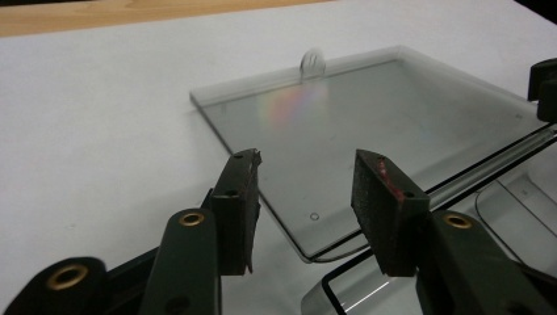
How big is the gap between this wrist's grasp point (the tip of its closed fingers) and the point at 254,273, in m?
0.050

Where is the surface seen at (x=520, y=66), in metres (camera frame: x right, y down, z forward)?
(0.243, -0.092, 0.284)

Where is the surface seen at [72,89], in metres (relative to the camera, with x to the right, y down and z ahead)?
(-0.123, -0.041, 0.169)

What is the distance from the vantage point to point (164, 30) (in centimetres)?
21.8

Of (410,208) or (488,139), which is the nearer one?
(410,208)

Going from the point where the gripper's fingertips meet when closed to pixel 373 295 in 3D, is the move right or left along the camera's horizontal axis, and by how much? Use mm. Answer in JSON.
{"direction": "right", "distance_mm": 33}

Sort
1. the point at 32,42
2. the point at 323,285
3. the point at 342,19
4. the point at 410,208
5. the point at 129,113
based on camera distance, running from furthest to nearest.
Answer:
1. the point at 342,19
2. the point at 32,42
3. the point at 129,113
4. the point at 323,285
5. the point at 410,208

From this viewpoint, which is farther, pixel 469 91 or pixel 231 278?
pixel 469 91

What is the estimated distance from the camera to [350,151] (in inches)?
7.00

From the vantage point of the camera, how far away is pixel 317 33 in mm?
253

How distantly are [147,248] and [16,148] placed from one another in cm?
8.8

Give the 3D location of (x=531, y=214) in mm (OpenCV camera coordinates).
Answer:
(153, 34, 172)

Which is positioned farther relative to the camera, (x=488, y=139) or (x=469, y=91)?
(x=469, y=91)

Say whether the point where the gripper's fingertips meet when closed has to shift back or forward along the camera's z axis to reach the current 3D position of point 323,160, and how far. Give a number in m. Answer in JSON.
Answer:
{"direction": "forward", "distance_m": 0.057}

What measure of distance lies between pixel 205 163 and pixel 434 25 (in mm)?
292

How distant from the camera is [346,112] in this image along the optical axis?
0.652 ft

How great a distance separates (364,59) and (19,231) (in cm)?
24.8

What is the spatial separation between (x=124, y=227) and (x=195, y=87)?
0.326 feet

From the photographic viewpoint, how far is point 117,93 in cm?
17.3

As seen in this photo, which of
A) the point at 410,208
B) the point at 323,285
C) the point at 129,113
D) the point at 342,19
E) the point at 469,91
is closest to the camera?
the point at 410,208

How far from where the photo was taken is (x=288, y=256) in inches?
5.26

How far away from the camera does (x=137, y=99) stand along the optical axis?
17.4 centimetres

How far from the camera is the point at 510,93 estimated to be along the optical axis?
0.250m

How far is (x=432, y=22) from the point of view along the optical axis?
30.7 cm

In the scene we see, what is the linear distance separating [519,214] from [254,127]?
16.8cm

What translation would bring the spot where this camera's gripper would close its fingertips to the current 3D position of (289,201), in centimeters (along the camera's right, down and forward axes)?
(-0.4, 1.5, 3.5)

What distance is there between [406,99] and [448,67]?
0.255ft
